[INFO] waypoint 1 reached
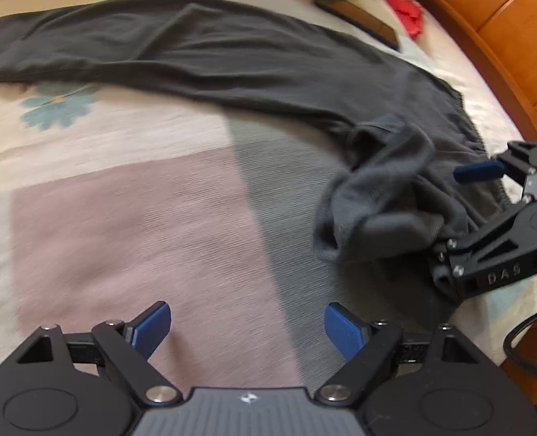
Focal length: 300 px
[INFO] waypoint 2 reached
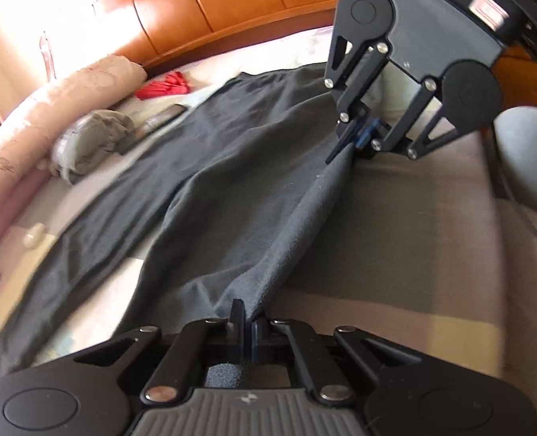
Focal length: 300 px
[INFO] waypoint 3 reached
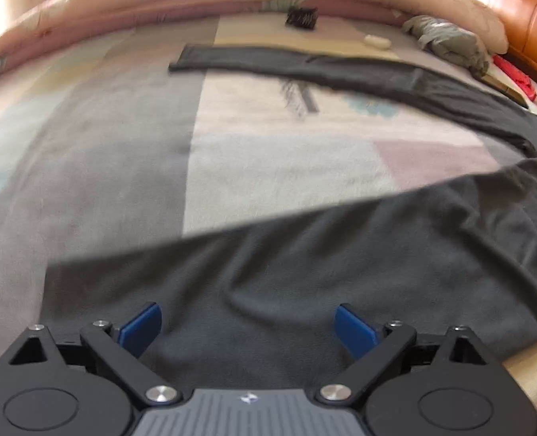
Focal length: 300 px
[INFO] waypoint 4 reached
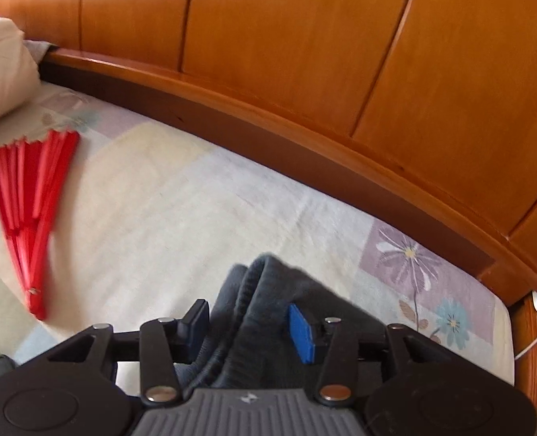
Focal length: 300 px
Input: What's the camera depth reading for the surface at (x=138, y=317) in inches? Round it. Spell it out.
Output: Nine inches.
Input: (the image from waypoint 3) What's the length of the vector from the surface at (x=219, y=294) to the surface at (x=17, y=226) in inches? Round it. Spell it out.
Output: Eight inches.
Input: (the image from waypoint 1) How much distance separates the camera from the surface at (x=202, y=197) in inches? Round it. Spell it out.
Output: Seven inches.
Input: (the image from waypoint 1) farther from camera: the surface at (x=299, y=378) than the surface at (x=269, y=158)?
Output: No.
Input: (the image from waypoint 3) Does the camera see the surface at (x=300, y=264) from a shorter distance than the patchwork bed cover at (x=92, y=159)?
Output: Yes.
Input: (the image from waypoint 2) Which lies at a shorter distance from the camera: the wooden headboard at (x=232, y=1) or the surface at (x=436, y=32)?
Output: The surface at (x=436, y=32).
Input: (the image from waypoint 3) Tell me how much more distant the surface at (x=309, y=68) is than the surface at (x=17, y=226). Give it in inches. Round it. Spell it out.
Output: Seven inches.
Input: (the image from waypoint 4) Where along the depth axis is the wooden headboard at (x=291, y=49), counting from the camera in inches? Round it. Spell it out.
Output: Twelve inches.
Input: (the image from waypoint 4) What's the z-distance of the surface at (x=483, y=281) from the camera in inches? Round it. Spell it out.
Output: Fourteen inches.
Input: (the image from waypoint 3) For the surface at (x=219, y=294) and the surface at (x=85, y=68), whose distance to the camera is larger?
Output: The surface at (x=85, y=68).
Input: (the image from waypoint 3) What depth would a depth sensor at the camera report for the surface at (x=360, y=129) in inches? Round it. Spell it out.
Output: Twelve inches.
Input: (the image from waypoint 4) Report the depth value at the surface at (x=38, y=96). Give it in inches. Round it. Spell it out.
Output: Sixteen inches.
